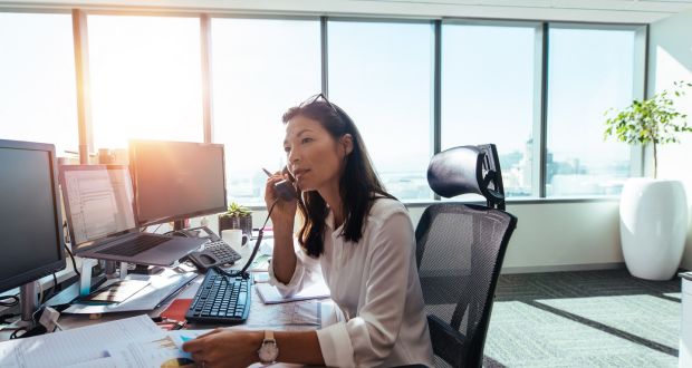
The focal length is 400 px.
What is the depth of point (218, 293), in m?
1.05
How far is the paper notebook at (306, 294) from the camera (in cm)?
121.2
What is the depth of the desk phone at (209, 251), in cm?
158.7
